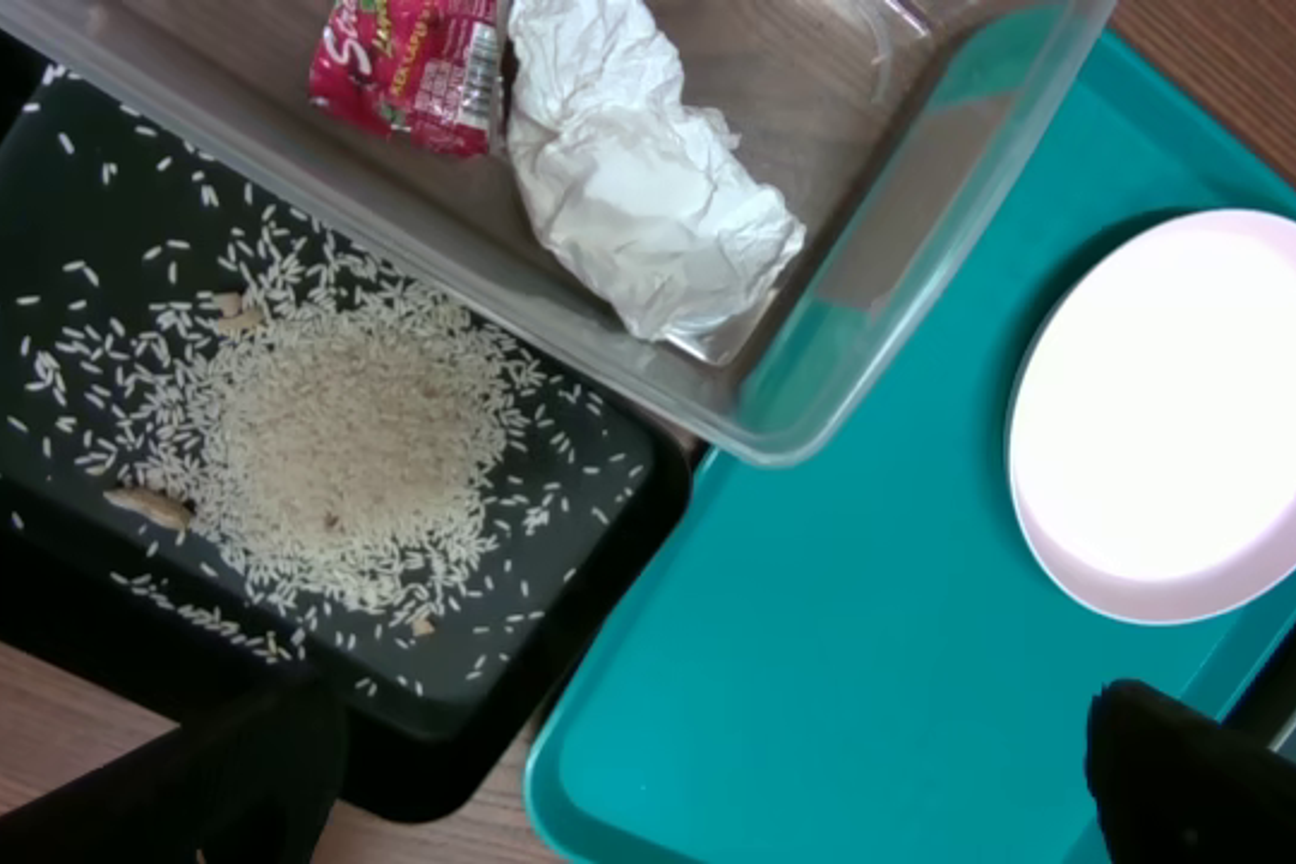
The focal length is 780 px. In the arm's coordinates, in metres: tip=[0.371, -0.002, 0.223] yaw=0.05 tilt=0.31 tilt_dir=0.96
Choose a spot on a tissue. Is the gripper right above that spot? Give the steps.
Tissue: at (632, 171)
Going straight down, the gripper lands at: (610, 399)
Gap right in the picture ≈ 0.006 m
Gap up in the picture ≈ 0.082 m
Picture right, in the arm's axes = (cos(yaw), sin(yaw)) = (cos(0.05), sin(0.05)) = (0.999, 0.050)
Picture up, in the arm's axes = (-sin(yaw), cos(yaw)) = (-0.050, 0.999)
Move = gap right · picture right + gap up · picture up = 0.006 · (0.999, 0.050) + 0.082 · (-0.050, 0.999) = (0.002, 0.082) m
Target = tip + move = (0.371, -0.002) + (0.002, 0.082) = (0.373, 0.080) m
Distance to move = √(0.002² + 0.082²) = 0.082 m
Lined up (within 0.02 m)? 0.082 ≥ 0.02, so no
